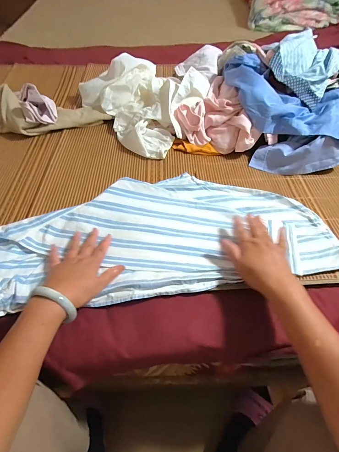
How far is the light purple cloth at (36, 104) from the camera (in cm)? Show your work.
Edges: (29, 83), (45, 125)
True size ≈ 12.9 cm
Size in the image = √((45 - 29)² + (125 - 83)²) = 45 px
Focal length ≈ 260 px
Depth = focal length × true size / size in the image = 260 × 12.9 / 45 = 74.5 cm
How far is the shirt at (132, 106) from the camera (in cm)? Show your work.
Edges: (86, 81), (164, 158)
True size ≈ 32.5 cm
Size in the image = √((164 - 86)² + (158 - 81)²) = 110 px
Depth = focal length × true size / size in the image = 260 × 32.5 / 110 = 76.8 cm
